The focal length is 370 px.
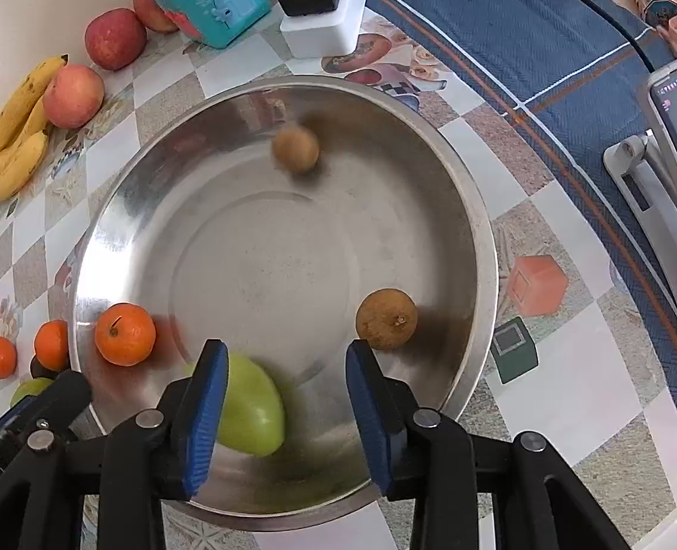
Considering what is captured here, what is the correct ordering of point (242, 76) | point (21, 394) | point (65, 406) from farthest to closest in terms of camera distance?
point (242, 76) → point (21, 394) → point (65, 406)

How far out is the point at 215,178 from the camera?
8.61 inches

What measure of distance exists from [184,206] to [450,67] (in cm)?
19.6

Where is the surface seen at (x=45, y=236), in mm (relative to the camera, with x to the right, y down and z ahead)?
(-270, -34, 260)

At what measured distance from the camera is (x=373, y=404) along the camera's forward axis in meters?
0.085

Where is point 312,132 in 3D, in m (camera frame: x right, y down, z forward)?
(-0.014, -0.081, 0.198)

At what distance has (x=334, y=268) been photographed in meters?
0.184

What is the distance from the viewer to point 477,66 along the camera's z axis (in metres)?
0.196

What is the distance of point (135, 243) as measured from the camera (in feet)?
0.701

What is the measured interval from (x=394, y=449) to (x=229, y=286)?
14.7 cm

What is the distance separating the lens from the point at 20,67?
0.940 feet

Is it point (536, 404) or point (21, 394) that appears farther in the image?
point (21, 394)

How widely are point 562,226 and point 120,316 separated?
0.237 meters

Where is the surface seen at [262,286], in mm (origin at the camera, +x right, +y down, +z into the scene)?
(-40, 6, 191)

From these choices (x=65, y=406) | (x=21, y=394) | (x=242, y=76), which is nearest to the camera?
(x=65, y=406)

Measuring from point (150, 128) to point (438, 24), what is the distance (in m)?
0.241

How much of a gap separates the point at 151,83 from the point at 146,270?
19.9 centimetres

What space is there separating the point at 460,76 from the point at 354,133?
84 millimetres

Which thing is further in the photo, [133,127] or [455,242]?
[133,127]

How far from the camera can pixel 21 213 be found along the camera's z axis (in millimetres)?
284

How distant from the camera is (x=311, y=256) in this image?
0.189 metres

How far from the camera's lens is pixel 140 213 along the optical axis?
0.698ft

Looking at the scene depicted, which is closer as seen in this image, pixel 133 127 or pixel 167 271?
pixel 167 271
